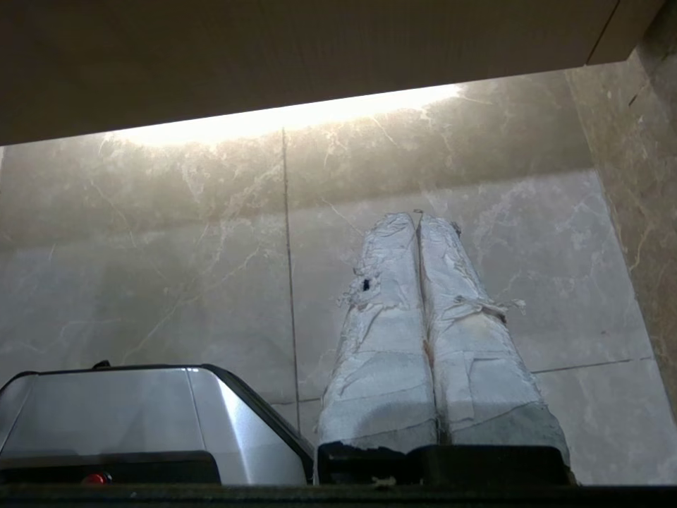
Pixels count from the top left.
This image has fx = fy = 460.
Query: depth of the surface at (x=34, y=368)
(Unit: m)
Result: 0.772 meters
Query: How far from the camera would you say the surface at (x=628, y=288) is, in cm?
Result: 67.9 centimeters
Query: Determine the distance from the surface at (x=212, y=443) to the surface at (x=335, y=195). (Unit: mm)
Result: 462 millimeters
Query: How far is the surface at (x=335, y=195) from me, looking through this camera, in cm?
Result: 80.0 centimeters
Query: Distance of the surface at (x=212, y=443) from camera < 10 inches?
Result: no
